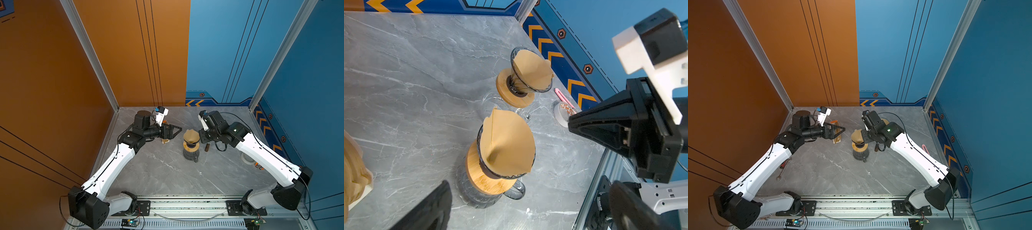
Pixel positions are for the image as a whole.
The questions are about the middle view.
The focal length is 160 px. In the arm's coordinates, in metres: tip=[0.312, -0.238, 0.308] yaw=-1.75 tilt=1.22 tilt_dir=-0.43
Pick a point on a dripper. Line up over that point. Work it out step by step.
Dripper: at (513, 176)
Going straight down, the gripper lands at: (434, 224)
Offset right in the image ≈ 0.055 m
Offset up in the image ≈ 0.043 m
Image right, in the arm's axes = (cos(yaw), sin(yaw)) = (cos(-1.75), sin(-1.75)) = (-0.178, -0.984)
Image up, in the arm's axes = (-sin(yaw), cos(yaw)) = (0.984, -0.178)
Move = offset right × image right + offset up × image up = 0.055 × (-0.178, -0.984) + 0.043 × (0.984, -0.178) = (0.033, -0.062) m
Target = tip + move = (0.312, -0.238) + (0.033, -0.062) = (0.345, -0.300) m
Length of the move = √(0.033² + (-0.062)²) = 0.070 m
Lined up to begin with (within 0.02 m)? 0.070 ≥ 0.02, so no
